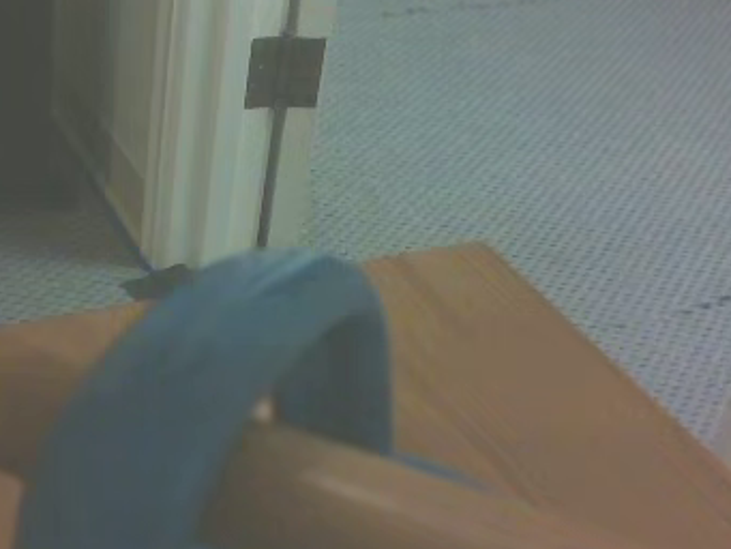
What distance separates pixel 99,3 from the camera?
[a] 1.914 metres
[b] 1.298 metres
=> [a]
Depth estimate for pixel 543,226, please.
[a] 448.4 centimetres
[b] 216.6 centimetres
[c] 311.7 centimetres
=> [b]
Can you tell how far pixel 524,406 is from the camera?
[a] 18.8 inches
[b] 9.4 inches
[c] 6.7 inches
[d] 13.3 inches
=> [a]
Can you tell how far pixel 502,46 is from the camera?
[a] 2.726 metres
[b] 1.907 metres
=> [a]
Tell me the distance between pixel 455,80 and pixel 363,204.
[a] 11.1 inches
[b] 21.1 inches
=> [b]
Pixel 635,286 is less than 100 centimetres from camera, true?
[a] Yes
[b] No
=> [b]
